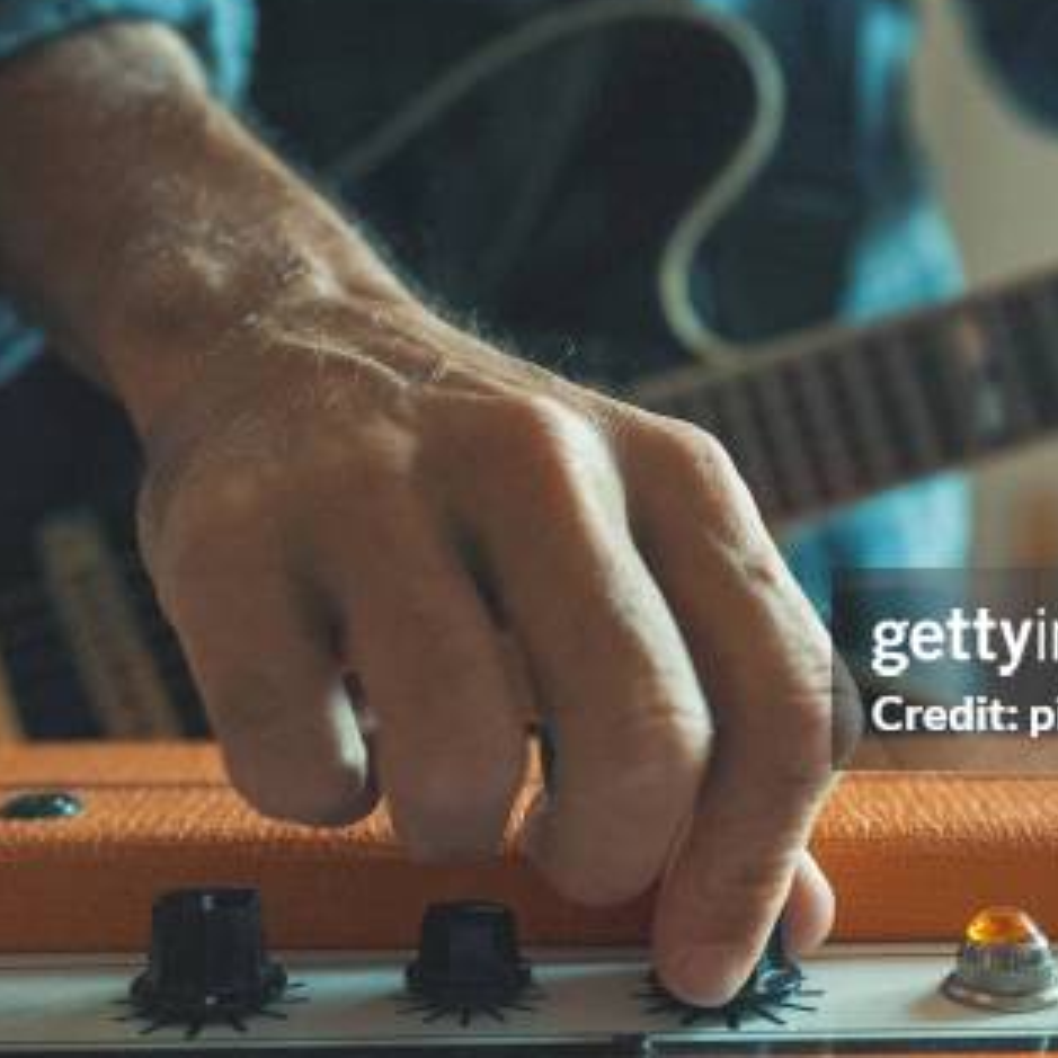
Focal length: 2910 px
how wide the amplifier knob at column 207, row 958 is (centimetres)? 2.3 centimeters.
